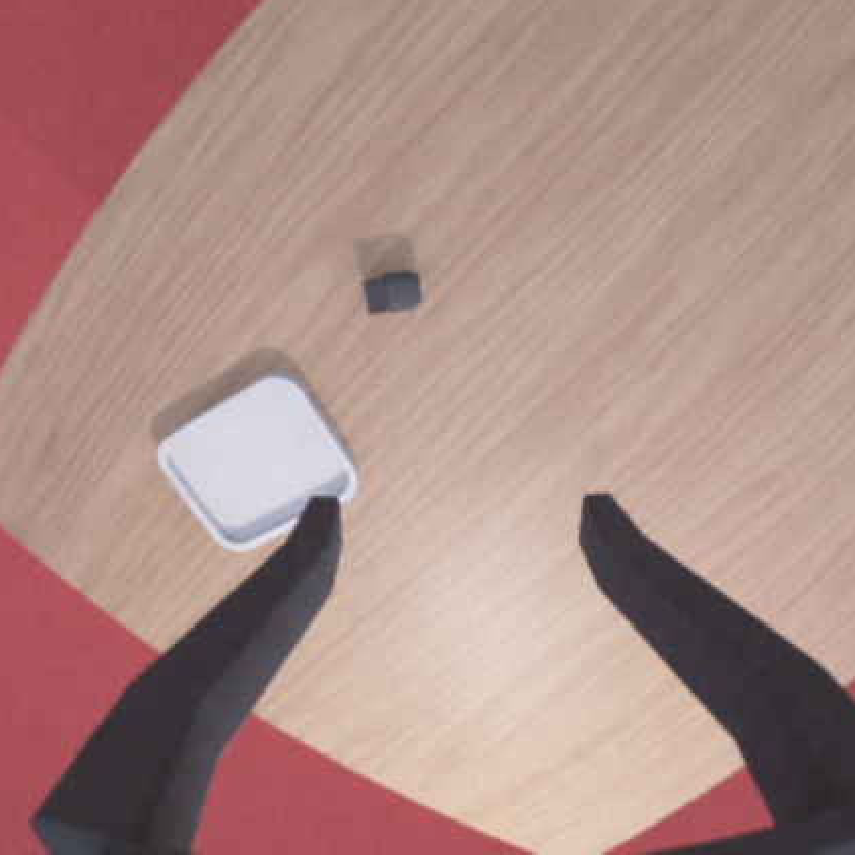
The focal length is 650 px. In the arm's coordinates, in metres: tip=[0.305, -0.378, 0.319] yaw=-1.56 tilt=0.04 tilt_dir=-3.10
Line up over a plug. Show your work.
Plug: at (392, 293)
Spot straight below the gripper: (436, 312)
Offset right in the picture ≈ -0.023 m
Offset up in the picture ≈ 0.014 m
Picture right, in the arm's axes = (cos(yaw), sin(yaw)) = (cos(-1.56), sin(-1.56)) = (0.011, -1.000)
Picture up, in the arm's axes = (-sin(yaw), cos(yaw)) = (1.000, 0.011)
Move = offset right × picture right + offset up × picture up = -0.023 × (0.011, -1.000) + 0.014 × (1.000, 0.011) = (0.014, 0.023) m
Goal = tip + move = (0.305, -0.378) + (0.014, 0.023) = (0.319, -0.355) m
Length of the move = √(0.014² + 0.023²) = 0.027 m
Lined up to begin with (within 0.02 m)? 0.027 ≥ 0.02, so no
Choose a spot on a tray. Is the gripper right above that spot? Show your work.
Tray: at (258, 462)
Spot straight below the gripper: (436, 312)
Offset right in the picture ≈ -0.108 m
Offset up in the picture ≈ -0.092 m
Picture right, in the arm's axes = (cos(yaw), sin(yaw)) = (cos(-1.56), sin(-1.56)) = (0.011, -1.000)
Picture up, in the arm's axes = (-sin(yaw), cos(yaw)) = (1.000, 0.011)
Move = offset right × picture right + offset up × picture up = -0.108 × (0.011, -1.000) + (-0.092) × (1.000, 0.011) = (-0.093, 0.107) m
Goal = tip + move = (0.305, -0.378) + (-0.093, 0.107) = (0.212, -0.271) m
Length of the move = √((-0.093)² + 0.107²) = 0.142 m
Lined up (within 0.02 m)? 0.142 ≥ 0.02, so no
